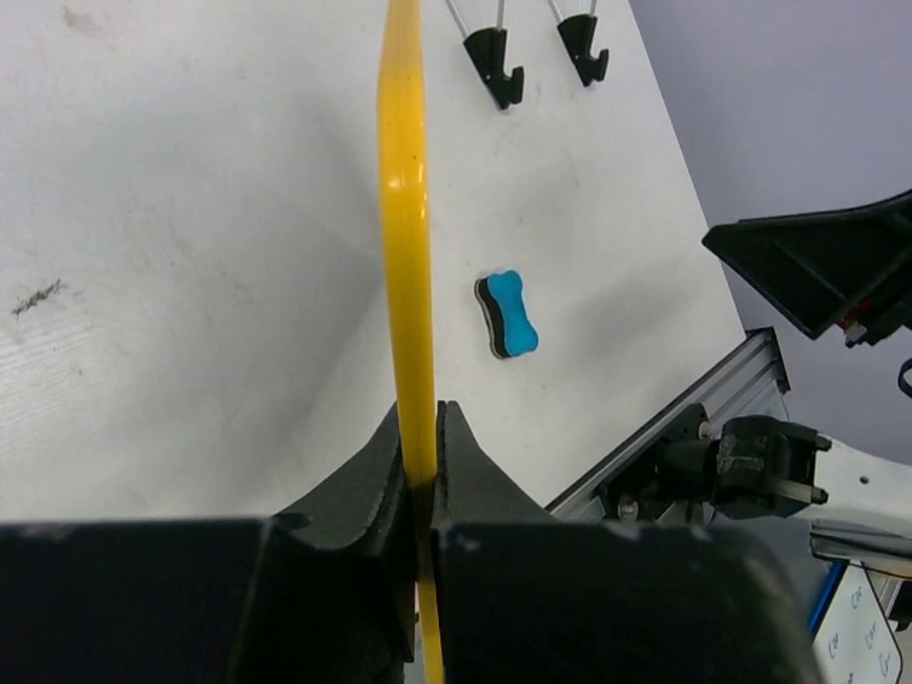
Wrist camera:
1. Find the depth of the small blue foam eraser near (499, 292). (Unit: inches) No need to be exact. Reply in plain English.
The small blue foam eraser near (499, 292) appears at a camera distance of 18in.
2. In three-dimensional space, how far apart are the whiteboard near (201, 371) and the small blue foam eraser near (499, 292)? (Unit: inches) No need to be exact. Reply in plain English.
The actual distance between the whiteboard near (201, 371) and the small blue foam eraser near (499, 292) is close to 9in.
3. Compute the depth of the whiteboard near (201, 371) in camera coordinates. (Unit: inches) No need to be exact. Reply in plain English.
The whiteboard near (201, 371) lies at roughly 14in from the camera.
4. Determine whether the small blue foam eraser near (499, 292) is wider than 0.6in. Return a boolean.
true
